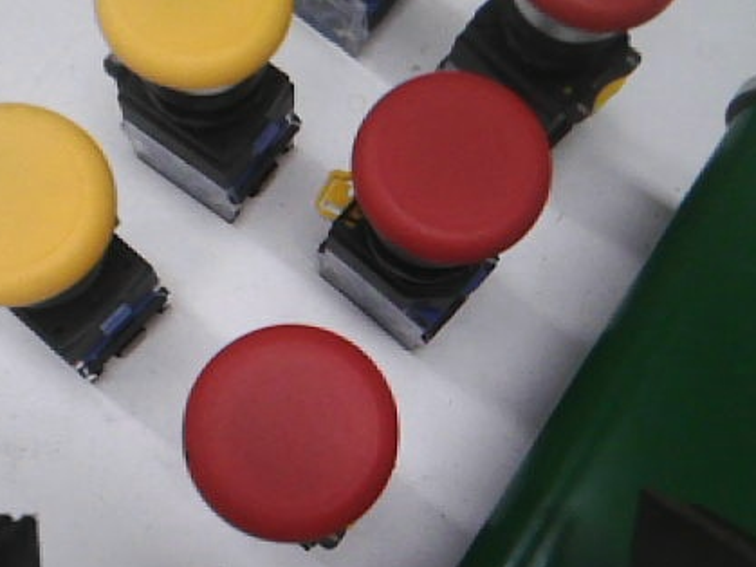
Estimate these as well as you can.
A grasp on the red mushroom-shaped push button at (x=291, y=412) requires a jaw opening of about 1.5 inches.
The distance between the lens and the yellow button at (x=6, y=208) is 6.3 inches.
The camera is separated from the red mushroom-shaped push button at (x=291, y=412) by 6.1 inches.
